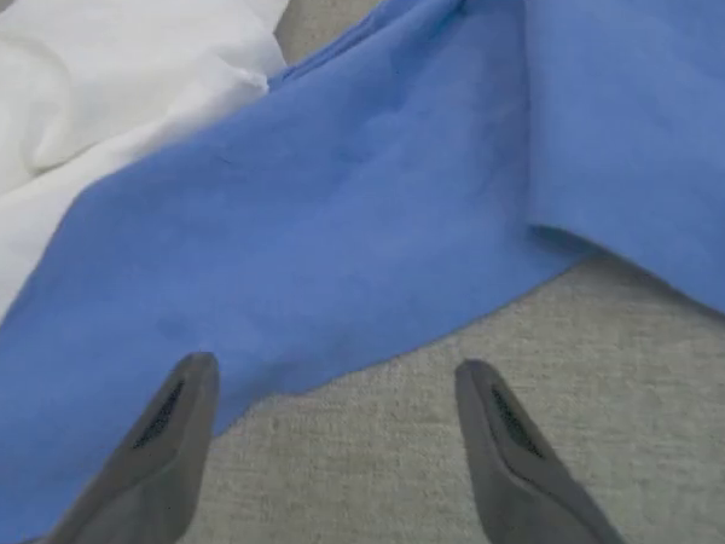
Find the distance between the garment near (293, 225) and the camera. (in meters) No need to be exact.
0.16 m
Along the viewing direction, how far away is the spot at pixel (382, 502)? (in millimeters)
127 mm
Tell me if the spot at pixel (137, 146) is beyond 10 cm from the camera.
yep
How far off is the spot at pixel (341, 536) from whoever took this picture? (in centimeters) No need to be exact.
12 cm
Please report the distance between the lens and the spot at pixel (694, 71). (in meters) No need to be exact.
0.16 m
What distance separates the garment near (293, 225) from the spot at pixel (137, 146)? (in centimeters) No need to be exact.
5 cm
